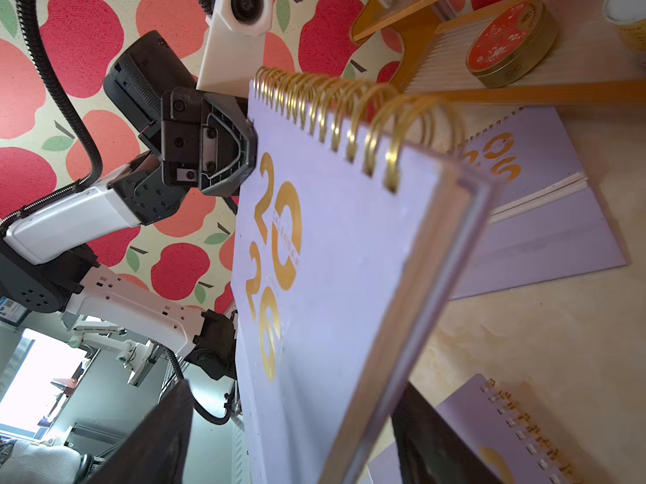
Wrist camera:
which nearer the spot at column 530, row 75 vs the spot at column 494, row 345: the spot at column 494, row 345
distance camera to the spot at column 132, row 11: 52.4 cm
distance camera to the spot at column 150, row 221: 30.1 cm
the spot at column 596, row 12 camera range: 39.0 cm
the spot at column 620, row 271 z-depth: 25.5 cm
